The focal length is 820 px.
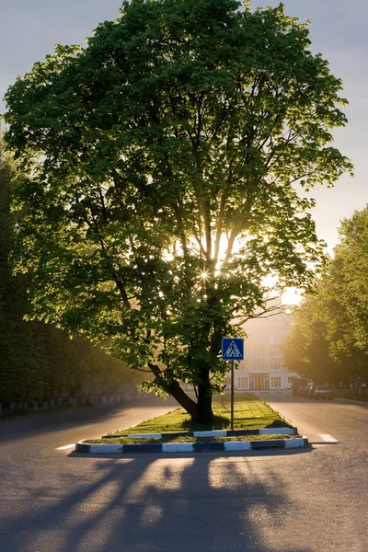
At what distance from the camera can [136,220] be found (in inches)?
1008

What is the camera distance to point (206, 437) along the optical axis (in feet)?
68.6

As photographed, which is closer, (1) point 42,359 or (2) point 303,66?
(2) point 303,66

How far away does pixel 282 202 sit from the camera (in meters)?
25.2

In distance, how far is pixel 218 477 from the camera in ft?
40.4

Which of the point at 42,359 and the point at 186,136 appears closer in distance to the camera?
the point at 186,136

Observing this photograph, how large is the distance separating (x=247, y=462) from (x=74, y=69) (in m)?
15.6

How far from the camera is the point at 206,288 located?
2423 centimetres

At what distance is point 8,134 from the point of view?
86.9ft

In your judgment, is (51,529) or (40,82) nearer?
(51,529)

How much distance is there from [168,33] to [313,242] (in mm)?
7784

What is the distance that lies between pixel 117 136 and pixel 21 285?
24.5 meters

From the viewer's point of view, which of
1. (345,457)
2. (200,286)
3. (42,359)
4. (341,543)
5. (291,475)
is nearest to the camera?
(341,543)

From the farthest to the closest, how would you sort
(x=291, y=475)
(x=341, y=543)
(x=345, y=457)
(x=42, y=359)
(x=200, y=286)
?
(x=42, y=359), (x=200, y=286), (x=345, y=457), (x=291, y=475), (x=341, y=543)

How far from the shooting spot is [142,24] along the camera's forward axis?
2534cm

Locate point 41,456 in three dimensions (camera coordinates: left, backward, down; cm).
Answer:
(294, -1702, 375)

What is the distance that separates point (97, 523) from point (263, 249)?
15.9m

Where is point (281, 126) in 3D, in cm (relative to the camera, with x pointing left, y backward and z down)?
(-318, -2691, -490)

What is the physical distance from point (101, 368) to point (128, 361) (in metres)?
53.3

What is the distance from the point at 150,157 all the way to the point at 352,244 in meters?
36.3

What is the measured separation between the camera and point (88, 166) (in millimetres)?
24453

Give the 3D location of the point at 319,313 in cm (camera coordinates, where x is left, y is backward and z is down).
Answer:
(-1068, -6462, 293)

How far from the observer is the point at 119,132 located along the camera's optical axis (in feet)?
79.3
